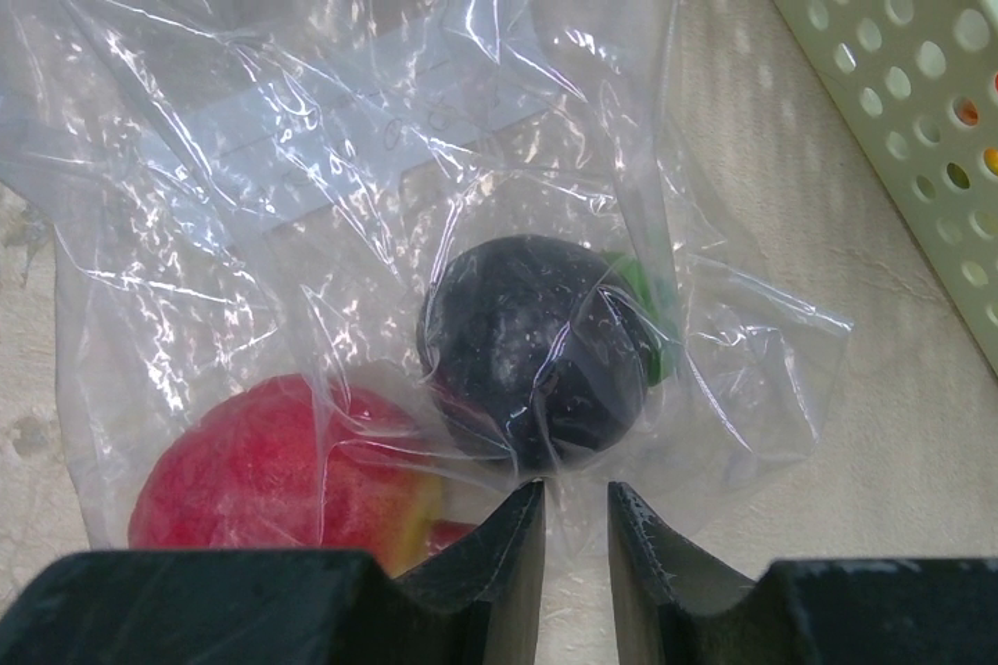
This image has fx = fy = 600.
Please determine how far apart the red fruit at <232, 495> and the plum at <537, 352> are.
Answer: My estimate is 7.7 centimetres.
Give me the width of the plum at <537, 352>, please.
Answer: 5.6 centimetres or so.
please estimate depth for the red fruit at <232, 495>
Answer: 13.6 centimetres from the camera.
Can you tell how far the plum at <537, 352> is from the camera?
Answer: About 14.2 centimetres from the camera.
